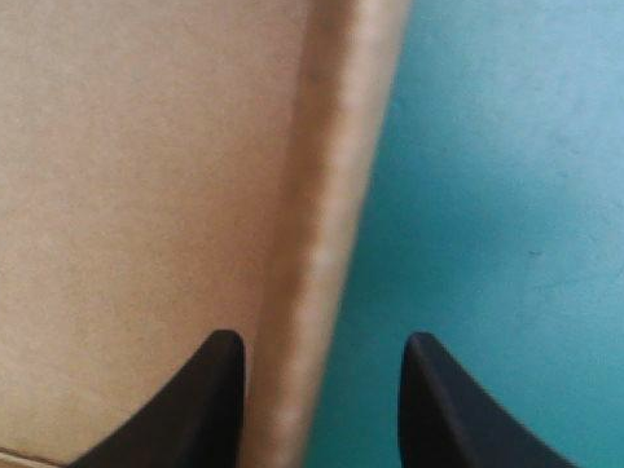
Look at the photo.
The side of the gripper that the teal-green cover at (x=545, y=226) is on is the right.
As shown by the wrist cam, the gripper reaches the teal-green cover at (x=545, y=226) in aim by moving up.
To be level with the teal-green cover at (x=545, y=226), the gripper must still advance 3 cm.
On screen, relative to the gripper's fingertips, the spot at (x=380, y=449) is lower.
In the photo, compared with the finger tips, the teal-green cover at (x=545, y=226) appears higher.
